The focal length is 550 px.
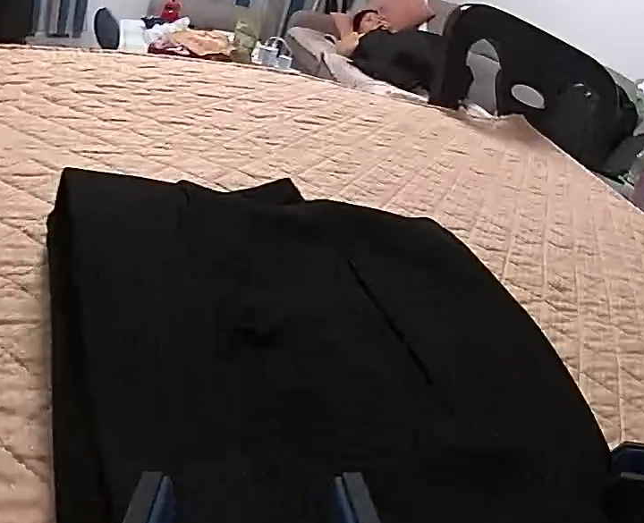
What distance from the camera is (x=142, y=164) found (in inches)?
12.79

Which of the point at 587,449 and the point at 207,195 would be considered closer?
the point at 587,449

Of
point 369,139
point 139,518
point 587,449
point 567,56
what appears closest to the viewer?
point 139,518

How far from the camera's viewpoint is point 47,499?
131 millimetres

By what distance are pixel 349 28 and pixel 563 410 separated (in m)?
3.434

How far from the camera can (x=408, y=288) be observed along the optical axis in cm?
23.9

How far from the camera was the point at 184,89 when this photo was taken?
1.573 ft

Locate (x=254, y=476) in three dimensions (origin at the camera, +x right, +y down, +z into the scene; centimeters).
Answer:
(-1.7, 5.6, 13.5)

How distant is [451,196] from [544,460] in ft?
0.958

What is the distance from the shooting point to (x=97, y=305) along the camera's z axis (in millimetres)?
163

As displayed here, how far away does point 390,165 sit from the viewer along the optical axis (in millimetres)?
455

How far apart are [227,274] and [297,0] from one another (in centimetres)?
435.6

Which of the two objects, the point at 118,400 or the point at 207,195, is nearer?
the point at 118,400

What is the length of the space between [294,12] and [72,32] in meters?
1.627

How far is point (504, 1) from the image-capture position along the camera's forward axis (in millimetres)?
2936

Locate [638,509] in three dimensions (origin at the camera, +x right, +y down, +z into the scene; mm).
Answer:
(116, 81, 159)

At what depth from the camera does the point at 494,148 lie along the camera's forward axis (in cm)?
64.4

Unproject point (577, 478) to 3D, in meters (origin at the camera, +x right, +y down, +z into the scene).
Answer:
(0.095, 0.074, 0.174)

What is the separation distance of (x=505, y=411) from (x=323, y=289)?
0.274ft

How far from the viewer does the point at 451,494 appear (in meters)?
0.151

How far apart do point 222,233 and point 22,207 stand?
0.378ft

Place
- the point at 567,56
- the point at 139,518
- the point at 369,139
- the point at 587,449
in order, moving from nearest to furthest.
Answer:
1. the point at 139,518
2. the point at 587,449
3. the point at 369,139
4. the point at 567,56

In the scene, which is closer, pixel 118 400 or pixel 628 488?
pixel 118 400
